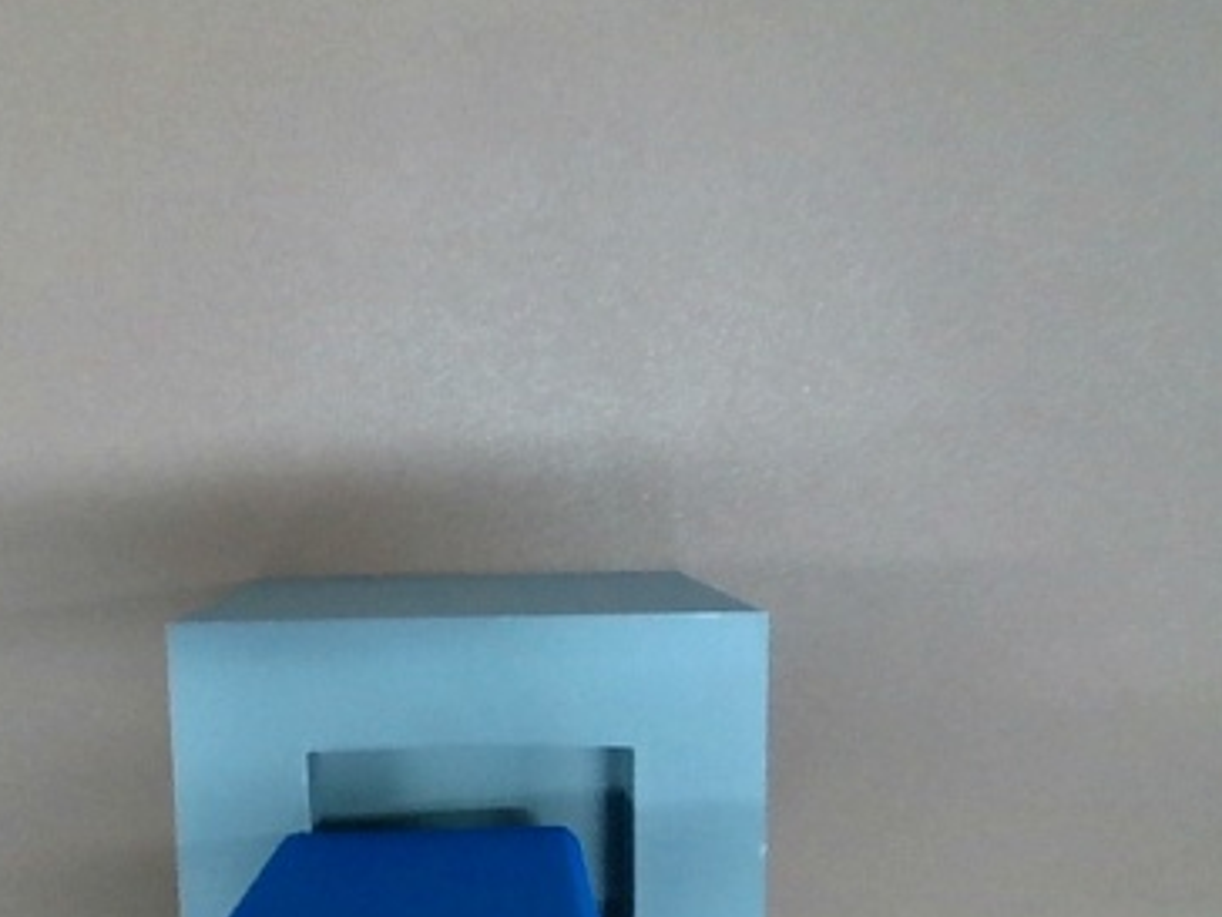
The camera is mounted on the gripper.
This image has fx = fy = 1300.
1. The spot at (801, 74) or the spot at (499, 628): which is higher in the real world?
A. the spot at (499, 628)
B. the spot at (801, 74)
A. the spot at (499, 628)
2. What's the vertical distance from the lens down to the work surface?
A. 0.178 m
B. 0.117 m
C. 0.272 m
C. 0.272 m
